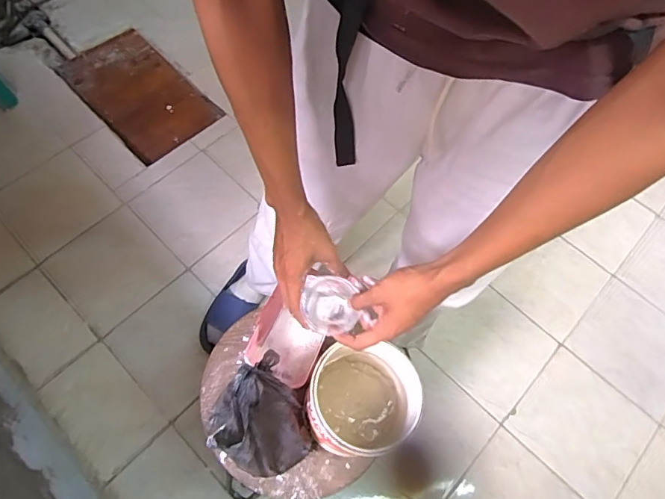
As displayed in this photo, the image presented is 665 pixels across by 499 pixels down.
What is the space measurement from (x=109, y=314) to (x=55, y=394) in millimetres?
242

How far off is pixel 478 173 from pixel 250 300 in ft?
2.625

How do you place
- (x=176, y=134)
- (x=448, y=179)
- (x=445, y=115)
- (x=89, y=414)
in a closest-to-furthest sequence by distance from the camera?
(x=445, y=115)
(x=448, y=179)
(x=89, y=414)
(x=176, y=134)

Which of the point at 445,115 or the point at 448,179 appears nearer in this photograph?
the point at 445,115

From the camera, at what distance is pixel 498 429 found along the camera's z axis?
50.25 inches

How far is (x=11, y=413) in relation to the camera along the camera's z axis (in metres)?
0.969

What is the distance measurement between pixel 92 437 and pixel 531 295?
1312mm

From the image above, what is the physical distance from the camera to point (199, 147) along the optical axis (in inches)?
60.19

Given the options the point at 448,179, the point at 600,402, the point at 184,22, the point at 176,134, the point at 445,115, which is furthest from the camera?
the point at 184,22

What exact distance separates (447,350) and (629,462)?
1.724 ft

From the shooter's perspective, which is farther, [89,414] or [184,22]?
[184,22]

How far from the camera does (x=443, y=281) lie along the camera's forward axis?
0.489m

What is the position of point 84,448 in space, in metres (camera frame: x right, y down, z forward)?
(-0.626, 0.502, 1.144)

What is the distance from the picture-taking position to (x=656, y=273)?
5.106ft

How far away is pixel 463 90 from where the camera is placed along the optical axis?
0.475 m

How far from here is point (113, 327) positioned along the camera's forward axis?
127.0 cm

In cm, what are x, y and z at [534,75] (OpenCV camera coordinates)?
(18.1, -15.6, 43.4)

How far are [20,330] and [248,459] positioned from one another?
3.044 feet

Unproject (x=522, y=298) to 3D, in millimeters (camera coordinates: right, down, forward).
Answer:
(582, 151, 1489)

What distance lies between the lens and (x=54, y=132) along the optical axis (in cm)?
150.6

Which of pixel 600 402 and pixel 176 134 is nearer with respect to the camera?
pixel 600 402

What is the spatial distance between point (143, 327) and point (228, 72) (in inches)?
40.41

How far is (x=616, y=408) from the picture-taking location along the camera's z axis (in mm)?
1318
